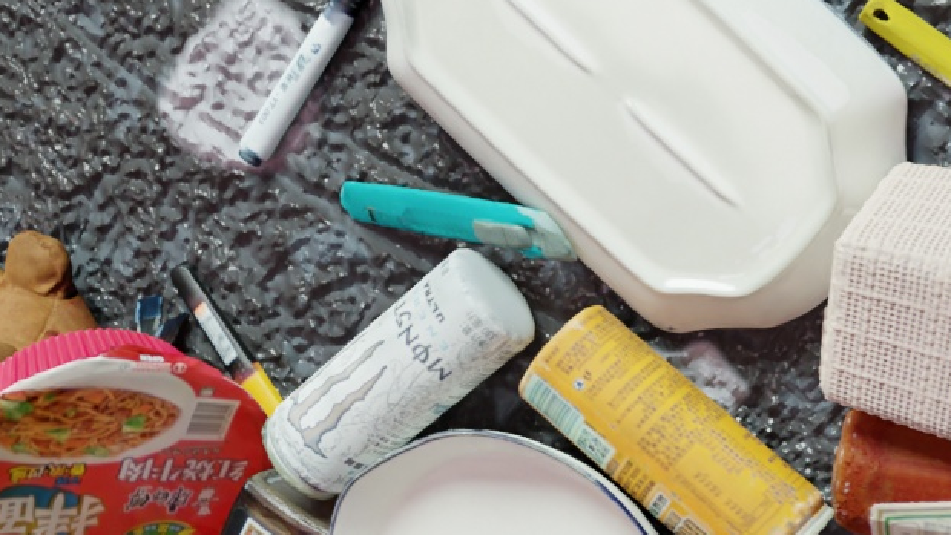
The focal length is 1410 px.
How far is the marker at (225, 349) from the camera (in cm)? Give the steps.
Edge pixels: (171, 271), (275, 409)
Real size across the line of sight ≈ 9.8 cm
Apparent size = sqrt((275 - 171)^2 + (409 - 271)^2) = 173 px
Distance from the camera = focal length * real size / apparent size = 1410 * 9.8 / 173 = 79.9 cm
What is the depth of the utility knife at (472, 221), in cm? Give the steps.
Edge pixels: (340, 192), (569, 242)
Real size across the line of sight ≈ 11.5 cm
Apparent size = sqrt((569 - 340)^2 + (242 - 192)^2) = 234 px
Distance from the camera = focal length * real size / apparent size = 1410 * 11.5 / 234 = 69.3 cm
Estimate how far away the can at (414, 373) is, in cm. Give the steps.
Edge pixels: (281, 476), (511, 278)
Real size across the line of sight ≈ 15.3 cm
Apparent size = sqrt((511 - 281)^2 + (476 - 278)^2) = 303 px
Distance from the camera = focal length * real size / apparent size = 1410 * 15.3 / 303 = 71.2 cm
